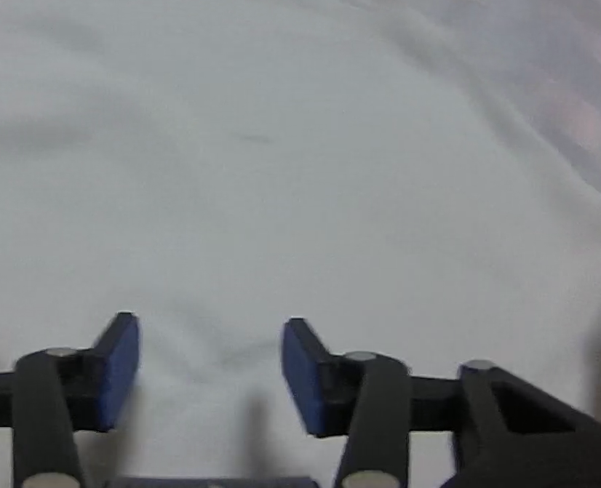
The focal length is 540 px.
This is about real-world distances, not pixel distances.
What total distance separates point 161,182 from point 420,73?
0.191m

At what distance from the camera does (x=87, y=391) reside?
0.297 feet

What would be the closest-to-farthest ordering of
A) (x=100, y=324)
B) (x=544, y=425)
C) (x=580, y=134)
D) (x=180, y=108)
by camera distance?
(x=544, y=425) → (x=100, y=324) → (x=180, y=108) → (x=580, y=134)

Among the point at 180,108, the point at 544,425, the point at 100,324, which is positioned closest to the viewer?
the point at 544,425

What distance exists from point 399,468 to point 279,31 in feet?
0.962

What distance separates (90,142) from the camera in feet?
0.792

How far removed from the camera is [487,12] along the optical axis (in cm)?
40.7

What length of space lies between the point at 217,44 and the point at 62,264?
0.508 ft

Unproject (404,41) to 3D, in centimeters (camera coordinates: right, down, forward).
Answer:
(7.4, -13.5, 34.8)

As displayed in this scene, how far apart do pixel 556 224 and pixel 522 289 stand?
63 millimetres

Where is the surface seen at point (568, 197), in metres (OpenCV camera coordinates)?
(0.185, -0.028, 0.341)

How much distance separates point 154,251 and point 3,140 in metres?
0.091

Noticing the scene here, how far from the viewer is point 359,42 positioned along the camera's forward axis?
332 millimetres

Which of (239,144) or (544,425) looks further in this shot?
(239,144)

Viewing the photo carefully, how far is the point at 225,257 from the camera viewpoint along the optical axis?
24.3 centimetres

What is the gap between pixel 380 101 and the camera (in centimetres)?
31.6

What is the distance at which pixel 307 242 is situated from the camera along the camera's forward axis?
0.854ft

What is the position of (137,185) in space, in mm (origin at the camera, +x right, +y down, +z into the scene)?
(-74, -26, 241)

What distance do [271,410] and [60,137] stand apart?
158 millimetres

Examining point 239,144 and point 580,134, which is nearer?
point 239,144

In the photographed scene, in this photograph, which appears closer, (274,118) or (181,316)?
(181,316)

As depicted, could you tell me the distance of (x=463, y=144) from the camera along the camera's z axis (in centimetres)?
32.4

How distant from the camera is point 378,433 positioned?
7.4cm
